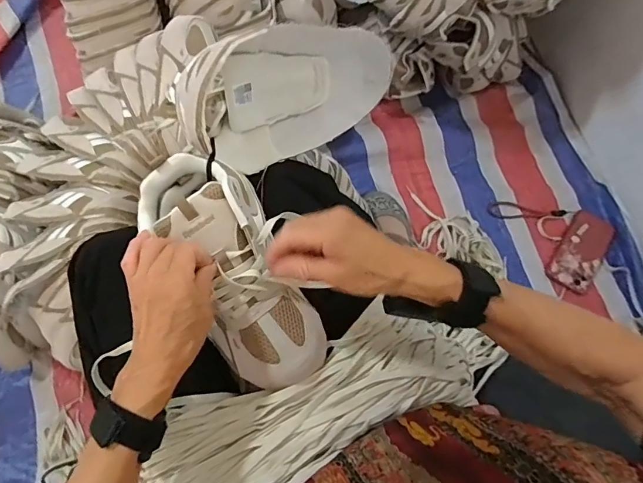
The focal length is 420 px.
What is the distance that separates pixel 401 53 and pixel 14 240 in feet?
2.499

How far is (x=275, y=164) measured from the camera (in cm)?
49.3

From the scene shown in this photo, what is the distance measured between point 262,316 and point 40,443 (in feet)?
1.829

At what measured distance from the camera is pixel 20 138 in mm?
679

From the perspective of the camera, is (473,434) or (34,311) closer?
(473,434)

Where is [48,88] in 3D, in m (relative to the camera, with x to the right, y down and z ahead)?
(-0.599, -0.337, 0.851)

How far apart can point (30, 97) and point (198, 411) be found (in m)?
0.842

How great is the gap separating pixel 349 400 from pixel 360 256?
0.154m

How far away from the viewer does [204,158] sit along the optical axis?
43.1 centimetres

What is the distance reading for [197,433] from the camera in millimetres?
389

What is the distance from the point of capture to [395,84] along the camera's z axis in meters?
0.831

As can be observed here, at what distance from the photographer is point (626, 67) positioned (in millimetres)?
840

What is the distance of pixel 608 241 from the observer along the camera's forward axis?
0.865 meters

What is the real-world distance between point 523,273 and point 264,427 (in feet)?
2.101

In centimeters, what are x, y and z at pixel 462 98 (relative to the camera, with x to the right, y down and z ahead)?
(29.3, -30.4, 93.7)

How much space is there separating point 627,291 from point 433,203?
1.212ft

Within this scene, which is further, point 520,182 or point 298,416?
point 520,182

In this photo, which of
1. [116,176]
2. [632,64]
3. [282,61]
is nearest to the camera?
[282,61]

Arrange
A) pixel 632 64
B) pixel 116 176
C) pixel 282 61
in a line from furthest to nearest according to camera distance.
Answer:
pixel 632 64 > pixel 116 176 > pixel 282 61

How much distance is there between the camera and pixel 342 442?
0.391 metres

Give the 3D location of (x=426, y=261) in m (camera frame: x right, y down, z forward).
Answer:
(0.082, 0.016, 0.351)

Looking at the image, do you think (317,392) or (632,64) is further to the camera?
(632,64)

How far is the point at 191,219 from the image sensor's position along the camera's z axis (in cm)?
37.3
